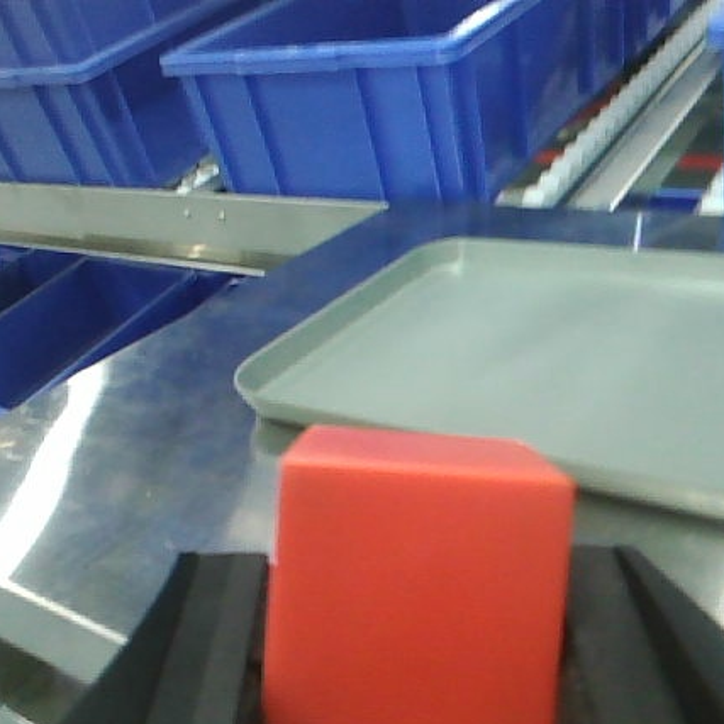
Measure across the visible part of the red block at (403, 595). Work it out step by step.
Actual size ~ 3.3 cm
Edge pixels: (269, 584), (563, 609)
Apparent size = sqrt((563 - 269)**2 + (609 - 584)**2) = 295 px
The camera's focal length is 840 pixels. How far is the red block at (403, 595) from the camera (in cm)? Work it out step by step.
Distance = focal length * actual size / apparent size = 840 * 3.3 / 295 = 9.4 cm
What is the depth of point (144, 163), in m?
0.970
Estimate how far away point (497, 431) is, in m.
0.388
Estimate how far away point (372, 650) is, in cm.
9.4
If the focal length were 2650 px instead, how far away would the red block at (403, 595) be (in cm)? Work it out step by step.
Distance = focal length * actual size / apparent size = 2650 * 3.3 / 295 = 29.6 cm
